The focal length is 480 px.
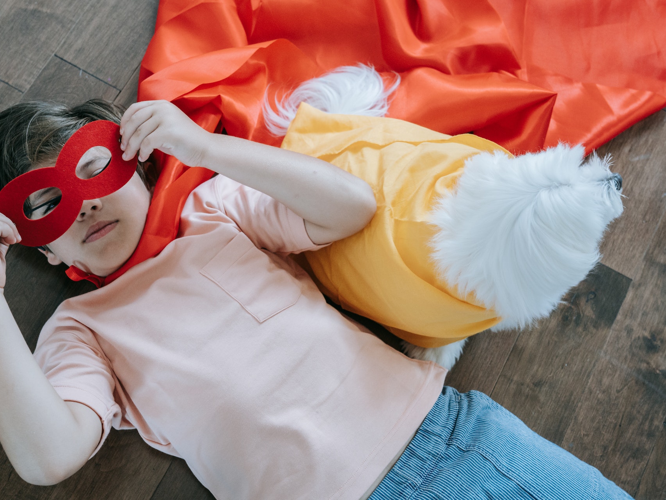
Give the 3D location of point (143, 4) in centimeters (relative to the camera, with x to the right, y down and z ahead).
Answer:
(-37, -48, 93)

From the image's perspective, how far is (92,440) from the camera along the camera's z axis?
2.13 ft

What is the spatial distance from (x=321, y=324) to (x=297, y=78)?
1.53 feet

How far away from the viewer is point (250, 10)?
0.88 m

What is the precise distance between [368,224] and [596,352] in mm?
523

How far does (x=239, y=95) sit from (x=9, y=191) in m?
0.41

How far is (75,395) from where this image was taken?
2.14ft

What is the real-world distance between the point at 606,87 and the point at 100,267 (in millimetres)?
942

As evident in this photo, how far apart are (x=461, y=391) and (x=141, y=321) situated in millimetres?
584

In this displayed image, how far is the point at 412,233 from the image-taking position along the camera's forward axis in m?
0.66

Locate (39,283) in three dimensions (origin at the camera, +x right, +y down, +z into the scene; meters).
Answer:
(-0.53, 0.06, 0.86)

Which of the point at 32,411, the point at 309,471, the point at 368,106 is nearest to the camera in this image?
the point at 32,411

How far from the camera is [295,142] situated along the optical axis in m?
0.79

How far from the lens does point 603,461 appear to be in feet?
2.89

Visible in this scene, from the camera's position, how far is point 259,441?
0.71 m

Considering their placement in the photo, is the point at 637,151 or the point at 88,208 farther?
the point at 637,151

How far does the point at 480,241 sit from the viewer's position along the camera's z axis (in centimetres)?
60

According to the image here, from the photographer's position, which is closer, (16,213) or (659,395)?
(16,213)

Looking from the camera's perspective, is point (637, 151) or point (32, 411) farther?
point (637, 151)

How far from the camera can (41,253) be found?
0.86 meters

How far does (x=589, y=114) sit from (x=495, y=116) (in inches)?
7.4

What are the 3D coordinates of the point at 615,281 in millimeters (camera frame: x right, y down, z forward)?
(529, 59, 923)

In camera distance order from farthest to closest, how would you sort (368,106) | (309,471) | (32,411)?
(368,106)
(309,471)
(32,411)
